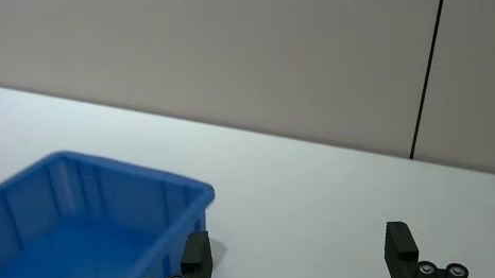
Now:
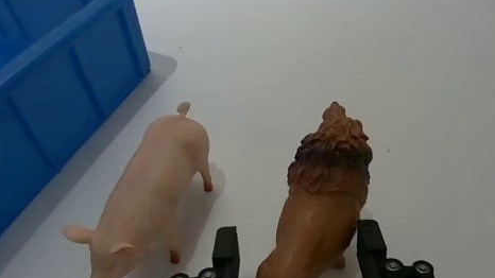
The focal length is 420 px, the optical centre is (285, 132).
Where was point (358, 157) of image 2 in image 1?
out of view
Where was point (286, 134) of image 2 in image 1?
out of view
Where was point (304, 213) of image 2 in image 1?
out of view
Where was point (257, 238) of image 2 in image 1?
out of view
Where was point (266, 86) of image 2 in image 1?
[299, 275]
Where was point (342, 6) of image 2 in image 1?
[355, 202]
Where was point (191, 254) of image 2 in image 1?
out of view
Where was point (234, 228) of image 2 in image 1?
out of view
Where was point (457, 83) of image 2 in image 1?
out of view
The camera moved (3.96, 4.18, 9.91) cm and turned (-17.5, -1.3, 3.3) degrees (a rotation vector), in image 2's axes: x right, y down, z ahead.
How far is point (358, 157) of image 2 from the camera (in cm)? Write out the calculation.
Same point in image 1: out of view, so can't triangulate
Depth ≈ 16.9 cm
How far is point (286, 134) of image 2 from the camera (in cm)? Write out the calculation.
Same point in image 1: out of view, so can't triangulate
Depth ≈ 26.3 cm
